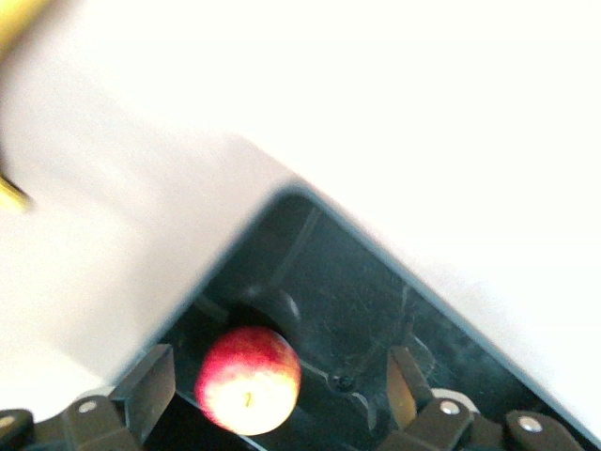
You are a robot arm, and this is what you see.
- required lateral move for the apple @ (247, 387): Left.
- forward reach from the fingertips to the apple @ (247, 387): 0.077 meters.
